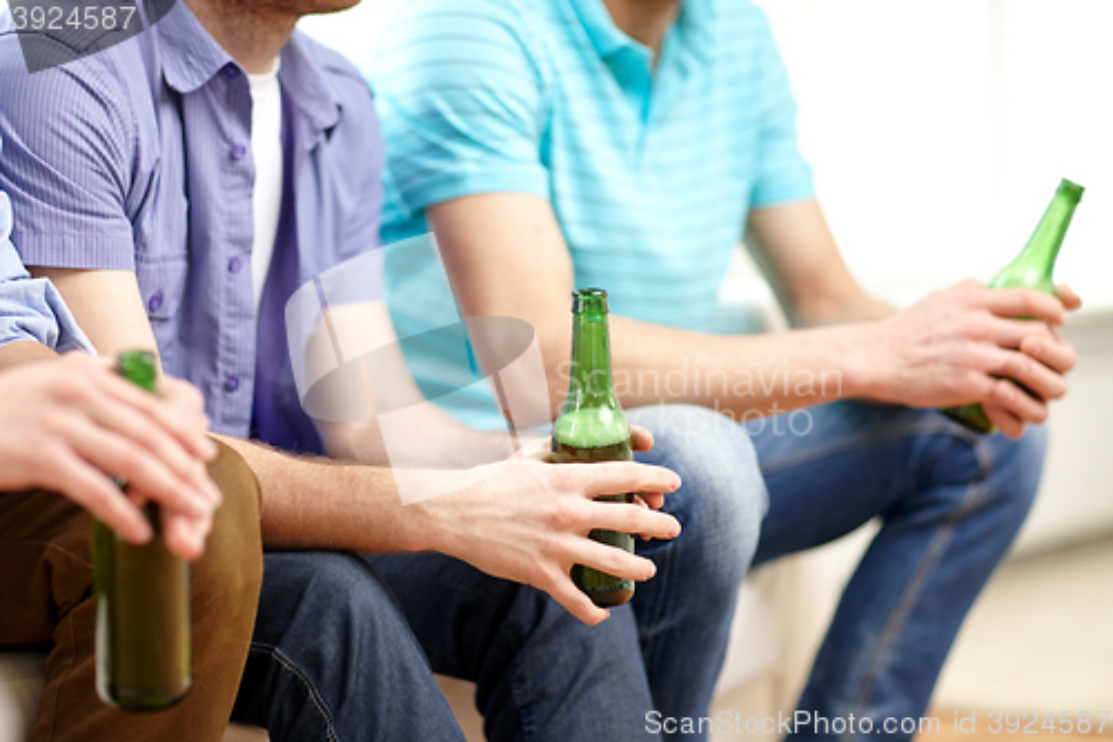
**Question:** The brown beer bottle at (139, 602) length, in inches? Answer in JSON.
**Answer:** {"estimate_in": 8.9}

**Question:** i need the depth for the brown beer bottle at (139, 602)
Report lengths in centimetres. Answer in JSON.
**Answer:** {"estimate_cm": 105.2}

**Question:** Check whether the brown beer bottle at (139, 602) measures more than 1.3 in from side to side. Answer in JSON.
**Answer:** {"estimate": true}

